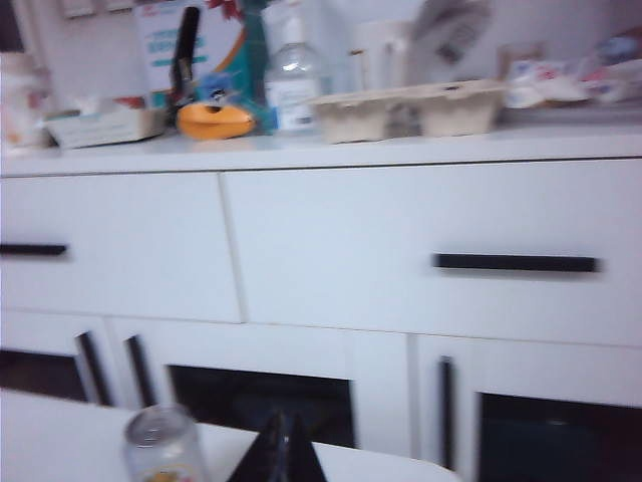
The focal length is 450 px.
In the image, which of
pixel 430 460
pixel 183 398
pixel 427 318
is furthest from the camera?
pixel 183 398

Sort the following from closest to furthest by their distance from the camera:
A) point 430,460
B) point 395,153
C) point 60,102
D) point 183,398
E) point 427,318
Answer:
point 395,153, point 427,318, point 430,460, point 183,398, point 60,102

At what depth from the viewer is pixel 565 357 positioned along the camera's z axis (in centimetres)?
47.2

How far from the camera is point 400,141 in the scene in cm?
45.6

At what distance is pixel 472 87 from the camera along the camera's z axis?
1.429 feet

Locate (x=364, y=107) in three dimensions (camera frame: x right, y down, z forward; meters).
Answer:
(0.038, -0.131, 0.453)

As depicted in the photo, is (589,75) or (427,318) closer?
(427,318)

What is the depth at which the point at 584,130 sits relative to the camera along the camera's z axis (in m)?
0.43

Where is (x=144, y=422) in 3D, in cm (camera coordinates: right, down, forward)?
(-16.1, 16.2, 40.6)

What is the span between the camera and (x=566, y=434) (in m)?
0.50

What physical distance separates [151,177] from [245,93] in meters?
0.49

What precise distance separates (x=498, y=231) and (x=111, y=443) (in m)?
0.51

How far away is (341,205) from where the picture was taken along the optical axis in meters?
0.47

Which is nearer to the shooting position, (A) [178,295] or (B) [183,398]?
(A) [178,295]

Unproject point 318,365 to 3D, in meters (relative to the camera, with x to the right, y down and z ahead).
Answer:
(-0.010, 0.152, 0.555)

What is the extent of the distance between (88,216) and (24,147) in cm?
18.3

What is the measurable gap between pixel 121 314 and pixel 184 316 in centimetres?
9.3

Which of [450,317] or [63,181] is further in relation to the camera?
[63,181]

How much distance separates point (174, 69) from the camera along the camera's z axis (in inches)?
30.75

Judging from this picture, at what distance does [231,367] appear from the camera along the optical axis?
592mm

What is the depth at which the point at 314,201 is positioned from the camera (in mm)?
477

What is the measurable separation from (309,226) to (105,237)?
264 mm

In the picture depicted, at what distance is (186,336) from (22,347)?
28.5cm
